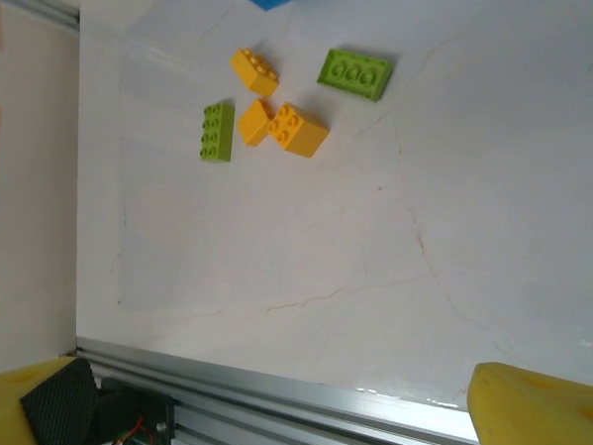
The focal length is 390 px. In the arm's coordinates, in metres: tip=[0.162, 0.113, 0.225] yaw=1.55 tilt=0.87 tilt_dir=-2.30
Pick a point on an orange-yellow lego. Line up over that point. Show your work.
Orange-yellow lego: pixel (297, 129)
Going straight down, the gripper lands at: (500, 305)
Gap right in the image ≈ -0.142 m
Gap up in the image ≈ 0.140 m
Image right, in the arm's axes = (cos(yaw), sin(yaw)) = (cos(1.55), sin(1.55)) = (0.021, 1.000)
Image up, in the arm's axes = (-sin(yaw), cos(yaw)) = (-1.000, 0.021)
Move = gap right × image right + gap up × image up = -0.142 × (0.021, 1.000) + 0.140 × (-1.000, 0.021) = (-0.143, -0.139) m
Target = tip + move = (0.162, 0.113) + (-0.143, -0.139) = (0.019, -0.026) m
Length of the move = √((-0.143)² + (-0.139)²) = 0.199 m
Lined up before moving (within 0.02 m)? 0.199 ≥ 0.02, so no
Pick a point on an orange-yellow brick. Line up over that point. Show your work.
Orange-yellow brick: pixel (254, 119)
Going straight down, the gripper lands at: (500, 305)
Gap right in the image ≈ -0.218 m
Gap up in the image ≈ 0.174 m
Image right, in the arm's axes = (cos(yaw), sin(yaw)) = (cos(1.55), sin(1.55)) = (0.021, 1.000)
Image up, in the arm's axes = (-sin(yaw), cos(yaw)) = (-1.000, 0.021)
Move = gap right × image right + gap up × image up = -0.218 × (0.021, 1.000) + 0.174 × (-1.000, 0.021) = (-0.179, -0.214) m
Target = tip + move = (0.162, 0.113) + (-0.179, -0.214) = (-0.017, -0.101) m
Length of the move = √((-0.179)² + (-0.214)²) = 0.279 m
Lined up before moving (within 0.02 m)? 0.279 ≥ 0.02, so no
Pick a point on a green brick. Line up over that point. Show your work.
Green brick: pixel (360, 74)
Going straight down, the gripper lands at: (500, 305)
Gap right in the image ≈ -0.096 m
Gap up in the image ≈ 0.182 m
Image right, in the arm's axes = (cos(yaw), sin(yaw)) = (cos(1.55), sin(1.55)) = (0.021, 1.000)
Image up, in the arm's axes = (-sin(yaw), cos(yaw)) = (-1.000, 0.021)
Move = gap right × image right + gap up × image up = -0.096 × (0.021, 1.000) + 0.182 × (-1.000, 0.021) = (-0.184, -0.092) m
Target = tip + move = (0.162, 0.113) + (-0.184, -0.092) = (-0.022, 0.021) m
Length of the move = √((-0.184)² + (-0.092)²) = 0.206 m
Lined up before moving (within 0.02 m)? 0.206 ≥ 0.02, so no
